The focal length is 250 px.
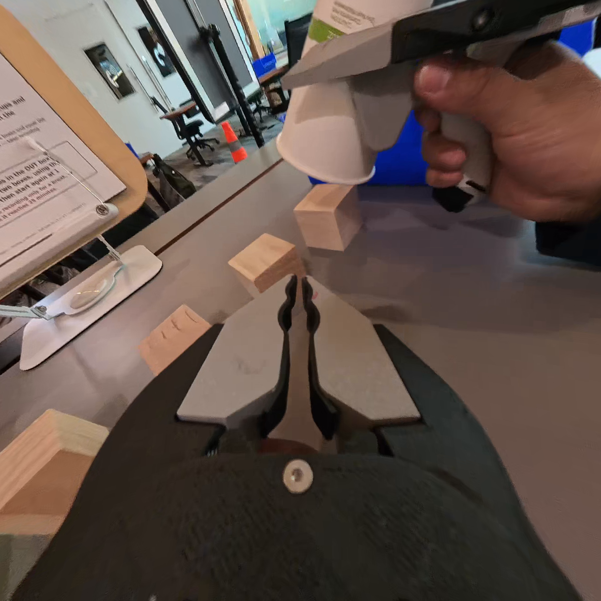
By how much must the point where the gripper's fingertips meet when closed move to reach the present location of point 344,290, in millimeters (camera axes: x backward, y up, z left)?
(-85, -5, -42)

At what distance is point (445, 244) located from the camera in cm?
23.2

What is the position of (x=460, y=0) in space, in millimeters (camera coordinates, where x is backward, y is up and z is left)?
(-107, 127, -68)

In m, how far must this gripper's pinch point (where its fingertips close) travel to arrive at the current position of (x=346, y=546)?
0.124

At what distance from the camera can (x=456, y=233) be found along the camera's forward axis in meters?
0.236

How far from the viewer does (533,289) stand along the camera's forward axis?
6.96 inches

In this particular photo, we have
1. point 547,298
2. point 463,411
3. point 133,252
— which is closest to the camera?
point 463,411

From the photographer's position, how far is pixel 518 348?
0.510ft

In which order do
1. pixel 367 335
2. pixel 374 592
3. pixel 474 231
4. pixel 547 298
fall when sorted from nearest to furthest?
pixel 374 592
pixel 367 335
pixel 547 298
pixel 474 231

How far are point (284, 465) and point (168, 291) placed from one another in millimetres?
346

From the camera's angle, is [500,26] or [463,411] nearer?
[463,411]

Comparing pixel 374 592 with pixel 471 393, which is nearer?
pixel 374 592

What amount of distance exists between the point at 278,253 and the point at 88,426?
0.212 meters

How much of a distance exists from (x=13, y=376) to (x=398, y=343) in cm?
49.4

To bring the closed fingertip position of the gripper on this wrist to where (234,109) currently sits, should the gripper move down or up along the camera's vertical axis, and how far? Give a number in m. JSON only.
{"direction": "up", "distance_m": 0.558}

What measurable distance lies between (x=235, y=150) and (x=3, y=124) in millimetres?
1693

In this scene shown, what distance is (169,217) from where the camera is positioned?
0.549 m

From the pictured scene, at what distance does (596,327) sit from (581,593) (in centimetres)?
12.9

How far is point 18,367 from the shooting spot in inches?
13.69

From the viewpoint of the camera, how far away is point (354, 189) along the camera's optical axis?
262 mm

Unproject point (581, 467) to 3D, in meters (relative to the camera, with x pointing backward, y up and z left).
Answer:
(-0.116, -0.076, -0.129)

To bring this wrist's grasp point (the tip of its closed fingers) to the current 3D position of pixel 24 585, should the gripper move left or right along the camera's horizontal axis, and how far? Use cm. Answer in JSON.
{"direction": "left", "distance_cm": 4.4}

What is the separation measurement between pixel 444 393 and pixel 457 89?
0.155 meters

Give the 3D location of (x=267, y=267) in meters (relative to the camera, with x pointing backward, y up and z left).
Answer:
(-0.216, 0.028, 0.028)

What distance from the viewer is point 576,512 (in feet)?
0.353

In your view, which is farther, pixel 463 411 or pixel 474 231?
pixel 474 231

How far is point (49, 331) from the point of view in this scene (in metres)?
0.379
